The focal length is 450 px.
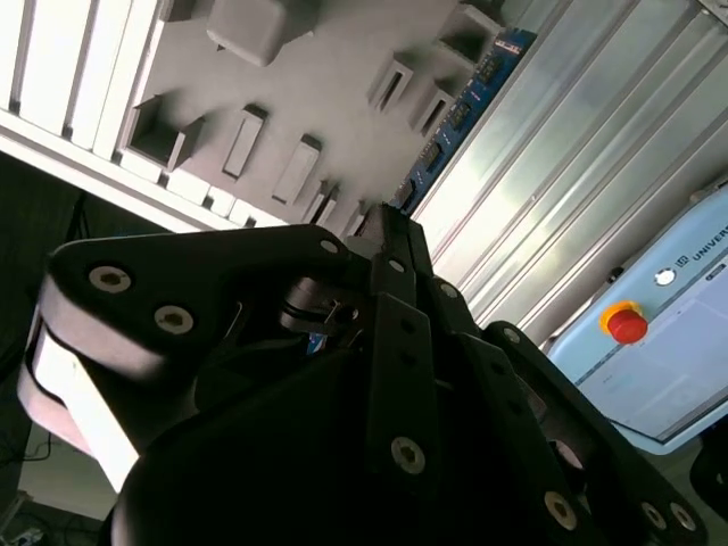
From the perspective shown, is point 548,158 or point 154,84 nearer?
point 154,84

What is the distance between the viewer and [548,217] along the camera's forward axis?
0.39 meters

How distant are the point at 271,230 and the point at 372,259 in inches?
1.20

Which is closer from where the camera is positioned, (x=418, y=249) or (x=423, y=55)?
(x=418, y=249)

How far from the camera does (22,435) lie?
1702 mm

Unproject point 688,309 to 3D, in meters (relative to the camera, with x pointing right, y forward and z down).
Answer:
(0.289, 0.394, 0.036)

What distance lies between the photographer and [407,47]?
31.5cm

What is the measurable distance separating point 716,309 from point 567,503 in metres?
0.43

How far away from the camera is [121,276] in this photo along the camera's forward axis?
7.6 centimetres

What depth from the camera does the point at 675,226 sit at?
351mm

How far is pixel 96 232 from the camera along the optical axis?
1329 mm

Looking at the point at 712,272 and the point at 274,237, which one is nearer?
the point at 274,237

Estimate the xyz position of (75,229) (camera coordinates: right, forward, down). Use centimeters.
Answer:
(-79.6, 123.8, -11.1)

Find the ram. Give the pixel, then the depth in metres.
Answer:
(461, 108), 0.167 metres

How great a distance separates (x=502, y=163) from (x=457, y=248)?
3.30 inches

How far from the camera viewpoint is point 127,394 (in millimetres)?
71

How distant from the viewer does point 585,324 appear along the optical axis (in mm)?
397

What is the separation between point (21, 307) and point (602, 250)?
5.767 feet
